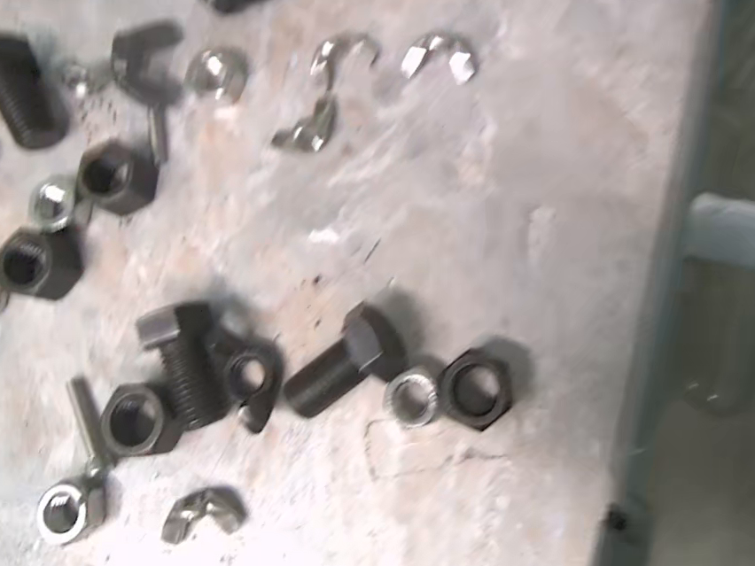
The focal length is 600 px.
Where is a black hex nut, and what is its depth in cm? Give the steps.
Pixel: (39, 259)
Endpoints: (38, 296), (39, 231)
Apparent size = √((39 − 38)² + (296 − 231)²) = 65 px
Real size ≈ 2.4 cm
Distance from the camera = focal length × real size ÷ apparent size = 600 × 2.4 ÷ 65 = 22.2 cm
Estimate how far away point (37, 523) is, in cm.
21.5
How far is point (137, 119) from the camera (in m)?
0.242
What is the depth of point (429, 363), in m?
0.216
